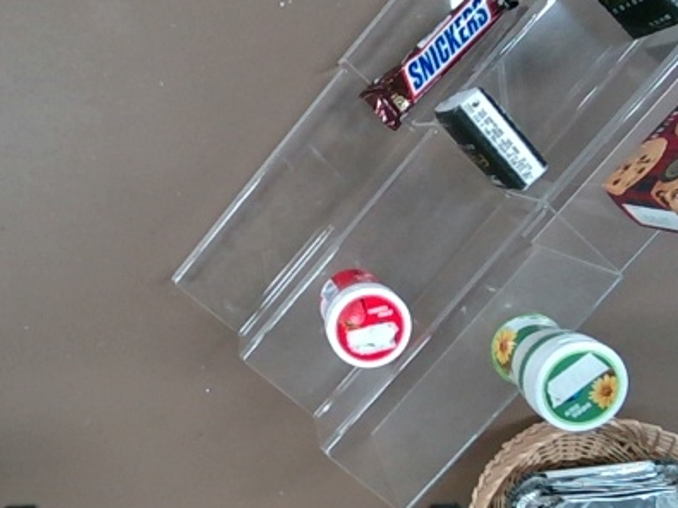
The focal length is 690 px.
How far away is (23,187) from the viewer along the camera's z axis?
0.559 metres

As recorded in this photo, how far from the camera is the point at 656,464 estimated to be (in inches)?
23.67

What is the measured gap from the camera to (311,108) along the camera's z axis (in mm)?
573

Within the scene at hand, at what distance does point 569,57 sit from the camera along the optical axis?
58.9 centimetres

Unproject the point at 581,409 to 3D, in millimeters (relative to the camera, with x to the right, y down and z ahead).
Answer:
(135, 87, 393)

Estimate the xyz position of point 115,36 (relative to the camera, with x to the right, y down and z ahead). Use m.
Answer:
(-0.182, -0.177, 0.550)

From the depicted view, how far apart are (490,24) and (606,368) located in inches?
10.37

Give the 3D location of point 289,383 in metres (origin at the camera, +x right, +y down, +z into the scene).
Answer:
(-0.044, 0.114, 0.592)

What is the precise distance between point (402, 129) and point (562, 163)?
0.134m

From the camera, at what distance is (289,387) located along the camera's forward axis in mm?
593

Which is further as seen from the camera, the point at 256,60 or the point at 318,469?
the point at 318,469

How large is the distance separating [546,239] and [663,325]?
22.1cm

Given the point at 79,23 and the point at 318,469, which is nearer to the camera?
the point at 79,23

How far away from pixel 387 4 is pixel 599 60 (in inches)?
7.19

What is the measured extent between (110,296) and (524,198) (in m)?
0.358

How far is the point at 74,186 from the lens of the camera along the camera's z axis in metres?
0.564

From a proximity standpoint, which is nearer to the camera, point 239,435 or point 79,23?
point 79,23

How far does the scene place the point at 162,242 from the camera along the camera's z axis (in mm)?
580

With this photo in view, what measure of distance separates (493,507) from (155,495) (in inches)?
12.20

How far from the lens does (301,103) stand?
0.576 meters

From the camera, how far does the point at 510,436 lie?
0.647 meters
